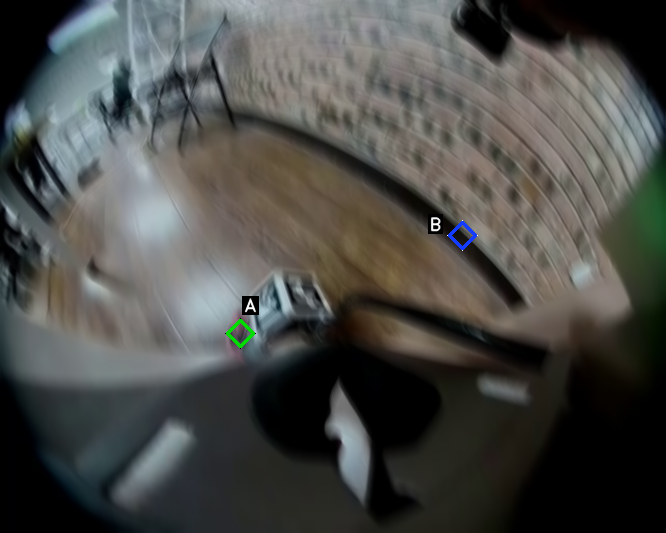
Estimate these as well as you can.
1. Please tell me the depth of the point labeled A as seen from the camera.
approximately 215 mm
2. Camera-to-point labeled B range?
approximately 549 mm
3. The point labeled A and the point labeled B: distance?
approximately 788 mm
